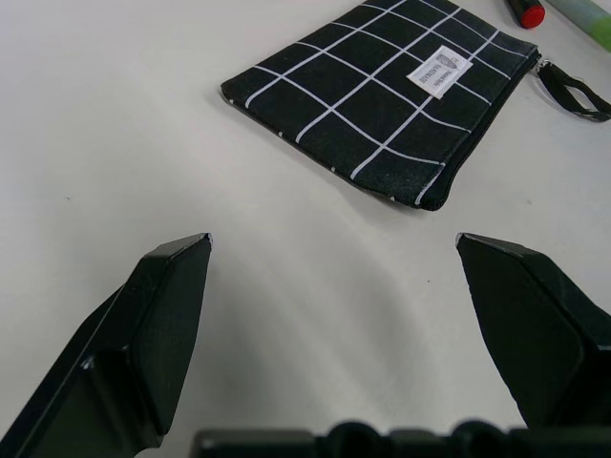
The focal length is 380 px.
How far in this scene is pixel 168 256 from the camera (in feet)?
0.250

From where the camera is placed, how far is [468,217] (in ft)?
0.602

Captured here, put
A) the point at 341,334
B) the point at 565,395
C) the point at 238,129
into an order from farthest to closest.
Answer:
the point at 238,129, the point at 341,334, the point at 565,395

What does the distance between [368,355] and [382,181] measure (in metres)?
0.081

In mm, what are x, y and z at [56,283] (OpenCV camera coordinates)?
(-85, 19, 127)

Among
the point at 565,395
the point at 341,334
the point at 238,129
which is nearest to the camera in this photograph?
the point at 565,395

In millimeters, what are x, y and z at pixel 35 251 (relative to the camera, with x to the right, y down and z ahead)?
(-96, 8, 132)

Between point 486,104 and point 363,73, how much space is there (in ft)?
0.264

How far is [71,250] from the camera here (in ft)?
0.441

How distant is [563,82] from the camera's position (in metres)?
0.276

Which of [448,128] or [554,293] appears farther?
[448,128]

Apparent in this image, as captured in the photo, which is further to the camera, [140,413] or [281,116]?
[281,116]

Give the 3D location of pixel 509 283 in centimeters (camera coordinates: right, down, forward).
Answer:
(4.4, 1.2, 7.9)

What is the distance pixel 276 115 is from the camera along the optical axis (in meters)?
0.192

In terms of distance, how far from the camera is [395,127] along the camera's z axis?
0.660ft

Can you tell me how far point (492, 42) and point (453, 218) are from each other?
0.599 ft

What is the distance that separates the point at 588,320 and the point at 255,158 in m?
0.148

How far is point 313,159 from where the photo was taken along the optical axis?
18.8 cm

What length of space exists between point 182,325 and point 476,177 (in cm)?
17.6

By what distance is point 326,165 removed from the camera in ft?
0.607

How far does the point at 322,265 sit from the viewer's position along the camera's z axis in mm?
156

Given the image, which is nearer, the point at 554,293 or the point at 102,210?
the point at 554,293

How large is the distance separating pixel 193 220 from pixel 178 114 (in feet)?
0.220
